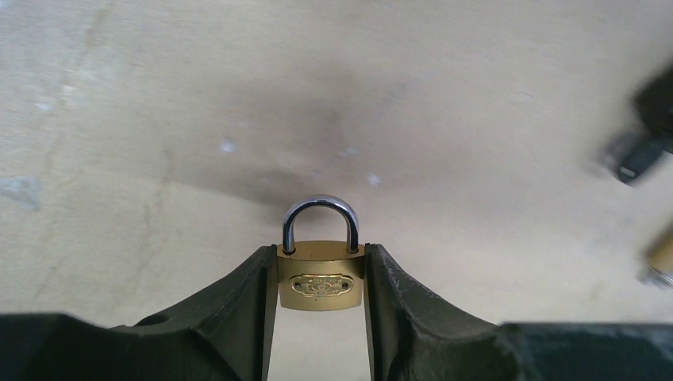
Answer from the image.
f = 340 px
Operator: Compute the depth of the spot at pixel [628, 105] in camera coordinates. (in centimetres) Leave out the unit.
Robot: 17.5
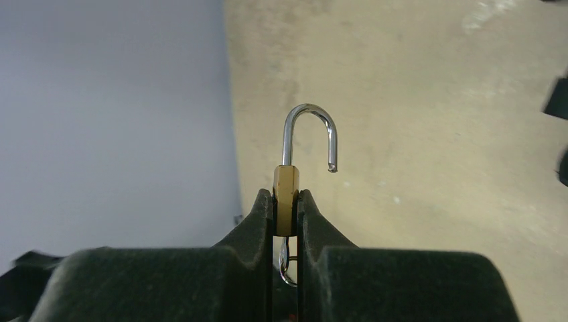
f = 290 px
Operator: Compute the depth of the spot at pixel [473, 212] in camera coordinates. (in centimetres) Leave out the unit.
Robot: 19.8
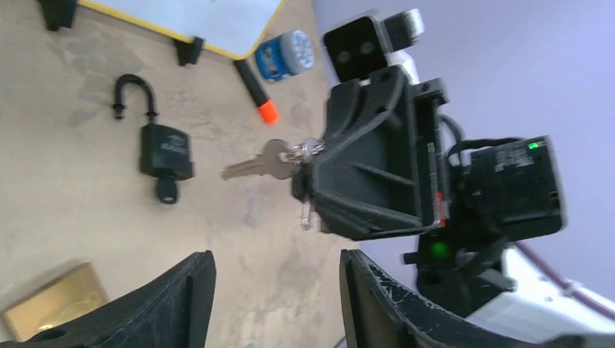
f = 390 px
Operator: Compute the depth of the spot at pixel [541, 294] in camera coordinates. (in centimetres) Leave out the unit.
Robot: 32.2
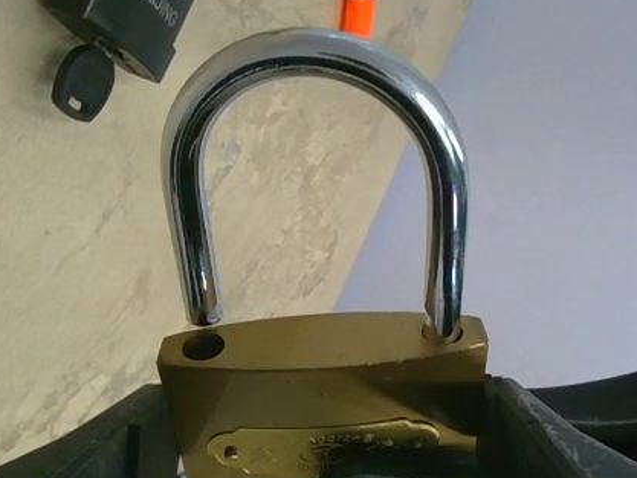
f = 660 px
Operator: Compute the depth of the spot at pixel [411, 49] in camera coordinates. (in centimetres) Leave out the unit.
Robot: 60.8
